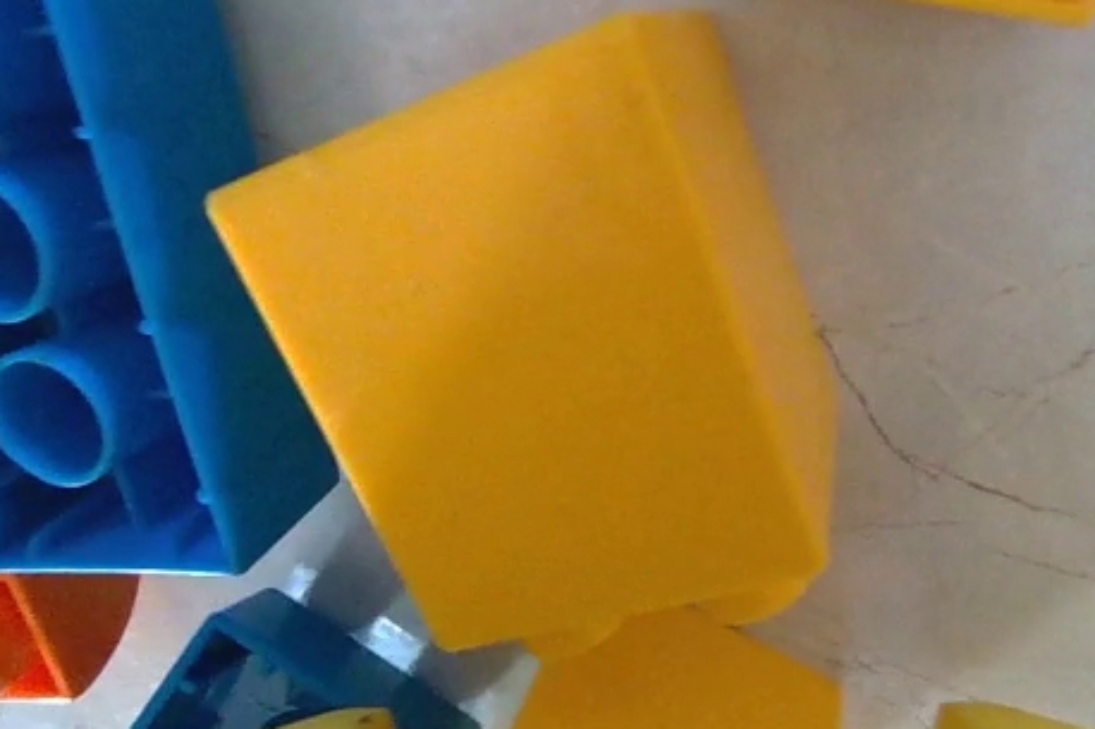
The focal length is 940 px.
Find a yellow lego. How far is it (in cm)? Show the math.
Location: (527, 288)
Opposite edges: (449, 92), (673, 605)
Span in the image = √((673 − 449)² + (605 − 92)²) = 560 px
Real span ≈ 3.8 cm
Distance = focal length × real span ÷ span in the image = 940 × 3.8 ÷ 560 = 6.4 cm
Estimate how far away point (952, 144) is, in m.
0.08
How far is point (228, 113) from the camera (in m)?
0.09
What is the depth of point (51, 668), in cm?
10.3
